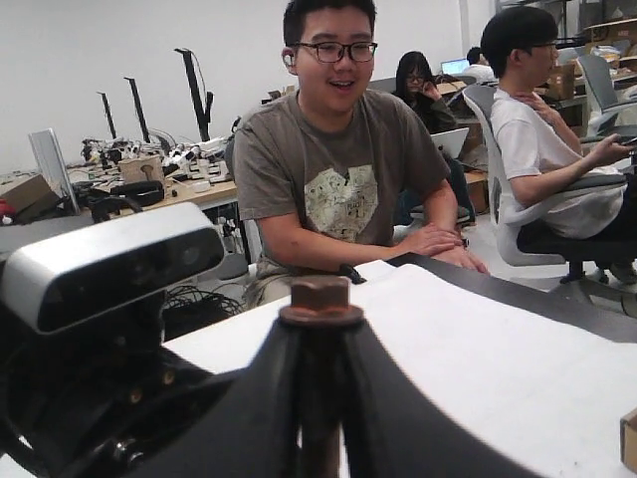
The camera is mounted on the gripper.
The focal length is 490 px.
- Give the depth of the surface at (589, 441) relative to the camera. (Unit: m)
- 0.411 meters.
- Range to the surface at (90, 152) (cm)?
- 425.9 centimeters.
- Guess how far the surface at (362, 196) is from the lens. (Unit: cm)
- 114.3 centimeters.
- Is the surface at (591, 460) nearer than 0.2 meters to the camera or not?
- Nope.
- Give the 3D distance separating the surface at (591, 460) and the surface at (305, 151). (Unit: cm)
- 82.4 centimeters.
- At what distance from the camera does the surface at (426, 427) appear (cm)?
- 7.2 centimeters.
